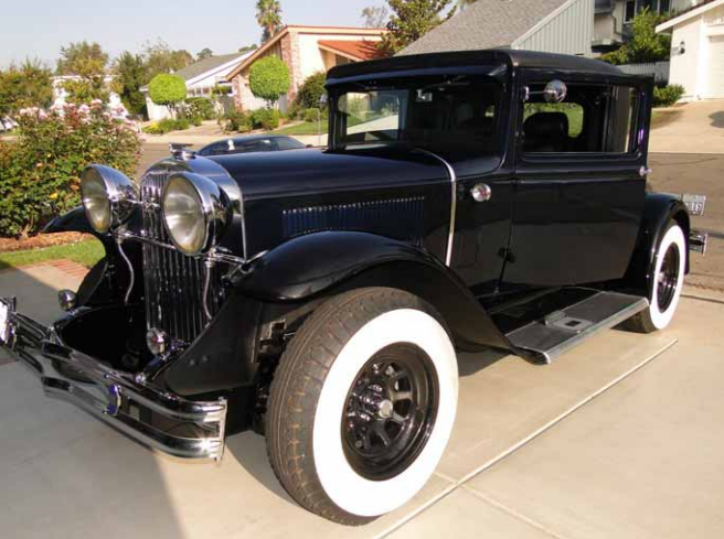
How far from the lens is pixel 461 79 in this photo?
3.01m

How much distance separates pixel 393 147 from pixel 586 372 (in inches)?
65.8

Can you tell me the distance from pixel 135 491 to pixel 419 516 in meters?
1.17

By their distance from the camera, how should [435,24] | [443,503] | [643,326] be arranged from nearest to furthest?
1. [443,503]
2. [643,326]
3. [435,24]

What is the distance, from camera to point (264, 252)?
2195 mm

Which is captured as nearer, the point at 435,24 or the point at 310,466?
the point at 310,466

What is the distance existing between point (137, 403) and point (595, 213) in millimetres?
2579

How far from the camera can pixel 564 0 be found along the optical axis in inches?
888

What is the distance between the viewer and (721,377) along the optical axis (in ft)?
11.2

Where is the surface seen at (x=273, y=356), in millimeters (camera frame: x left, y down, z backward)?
(330, 324, -2301)

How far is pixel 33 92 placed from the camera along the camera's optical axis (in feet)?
110

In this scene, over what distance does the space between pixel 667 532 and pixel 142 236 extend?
236 cm

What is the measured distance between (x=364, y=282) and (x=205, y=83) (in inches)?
1908

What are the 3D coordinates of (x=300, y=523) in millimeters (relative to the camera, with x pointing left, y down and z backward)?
(228, 946, -2311)

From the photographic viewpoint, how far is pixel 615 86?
135 inches

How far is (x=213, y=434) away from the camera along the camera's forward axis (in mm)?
2014

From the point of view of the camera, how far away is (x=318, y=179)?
8.31ft

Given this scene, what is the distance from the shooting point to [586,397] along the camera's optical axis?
3.19m

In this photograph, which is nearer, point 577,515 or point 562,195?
point 577,515

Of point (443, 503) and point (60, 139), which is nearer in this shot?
point (443, 503)

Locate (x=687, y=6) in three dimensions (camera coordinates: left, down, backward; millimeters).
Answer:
(-14034, -11389, -26766)

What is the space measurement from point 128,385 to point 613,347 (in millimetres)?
2917

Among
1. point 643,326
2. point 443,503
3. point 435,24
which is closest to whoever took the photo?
point 443,503
